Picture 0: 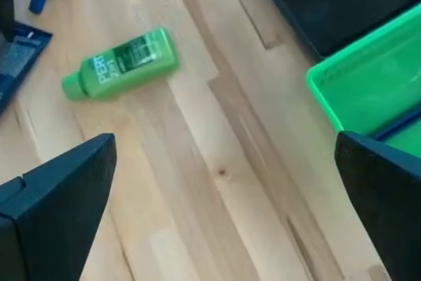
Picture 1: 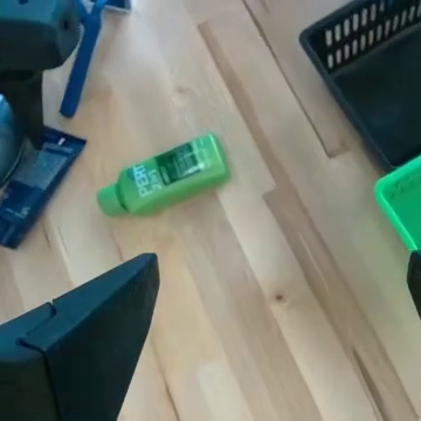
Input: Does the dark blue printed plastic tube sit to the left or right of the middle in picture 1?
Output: Left.
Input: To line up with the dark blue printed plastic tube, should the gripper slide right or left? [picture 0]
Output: Left.
